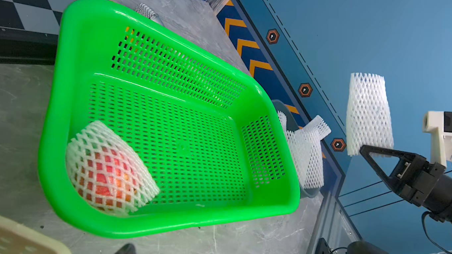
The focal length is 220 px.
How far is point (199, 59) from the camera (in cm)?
38.0
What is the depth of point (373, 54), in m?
0.61
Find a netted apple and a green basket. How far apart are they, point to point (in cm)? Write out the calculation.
Netted apple: at (109, 170), depth ≈ 21.6 cm
Green basket: at (177, 226), depth ≈ 20.9 cm
Gap across the image ≈ 8.3 cm
Depth gap = 21.6 - 20.9 = 0.7 cm
Total distance = √(gap across the image² + depth gap²) = √(8.3² + 0.7²) = 8.3 cm
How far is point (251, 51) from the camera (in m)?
0.78
